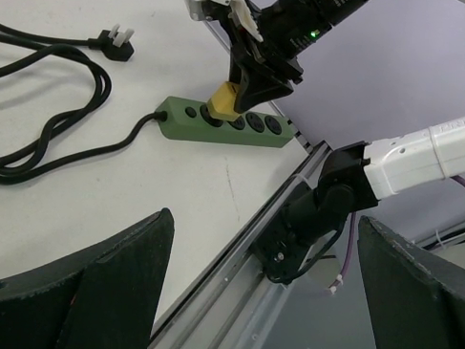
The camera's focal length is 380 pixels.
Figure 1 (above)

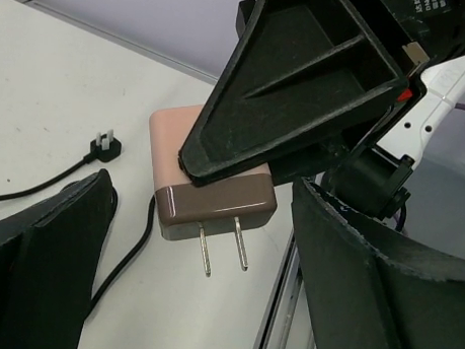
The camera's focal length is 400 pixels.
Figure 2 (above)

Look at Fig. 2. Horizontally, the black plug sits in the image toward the left.
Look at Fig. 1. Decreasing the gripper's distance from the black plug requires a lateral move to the left.
